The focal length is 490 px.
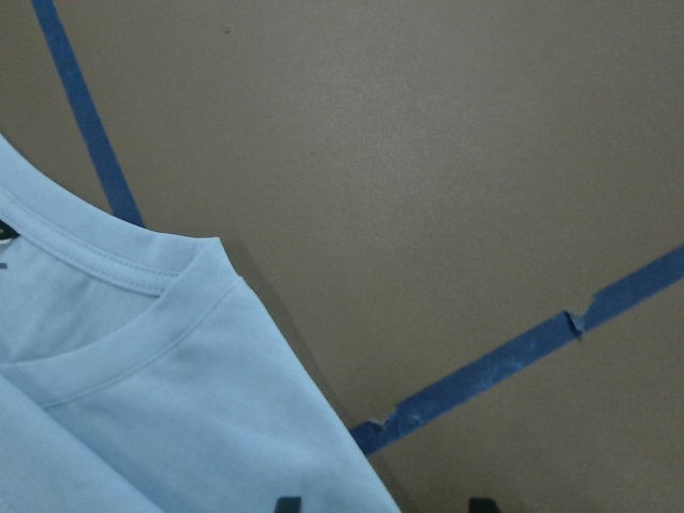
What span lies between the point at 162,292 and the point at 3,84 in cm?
13.9

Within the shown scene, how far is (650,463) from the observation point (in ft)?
0.507

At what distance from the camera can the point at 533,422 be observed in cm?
16.2

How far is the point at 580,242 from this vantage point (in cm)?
18.1

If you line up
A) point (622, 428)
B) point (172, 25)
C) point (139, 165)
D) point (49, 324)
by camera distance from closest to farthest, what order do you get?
point (622, 428) → point (49, 324) → point (139, 165) → point (172, 25)

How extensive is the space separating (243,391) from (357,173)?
0.095 metres

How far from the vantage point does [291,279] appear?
188 mm

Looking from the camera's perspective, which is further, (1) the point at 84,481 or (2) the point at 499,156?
(2) the point at 499,156

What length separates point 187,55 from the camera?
0.754 feet

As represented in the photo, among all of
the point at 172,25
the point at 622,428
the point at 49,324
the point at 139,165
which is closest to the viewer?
the point at 622,428

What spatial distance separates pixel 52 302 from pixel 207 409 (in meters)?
0.078

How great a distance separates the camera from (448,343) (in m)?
0.174

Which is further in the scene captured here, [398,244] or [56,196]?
[56,196]

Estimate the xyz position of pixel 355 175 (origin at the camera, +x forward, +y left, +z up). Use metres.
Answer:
(0.200, -0.005, 0.032)

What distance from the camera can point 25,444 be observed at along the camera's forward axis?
0.562 ft

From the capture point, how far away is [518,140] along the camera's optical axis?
0.199 meters

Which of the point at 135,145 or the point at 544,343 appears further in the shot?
the point at 135,145

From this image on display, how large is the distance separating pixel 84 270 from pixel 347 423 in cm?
11.9

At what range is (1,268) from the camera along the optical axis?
200mm

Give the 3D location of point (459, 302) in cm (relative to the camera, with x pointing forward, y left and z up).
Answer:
(17.8, -4.2, -1.7)

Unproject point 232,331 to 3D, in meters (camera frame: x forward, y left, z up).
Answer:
(0.180, 0.040, -0.028)

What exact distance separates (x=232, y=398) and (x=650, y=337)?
14.5 centimetres

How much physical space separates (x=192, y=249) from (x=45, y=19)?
15.5 centimetres
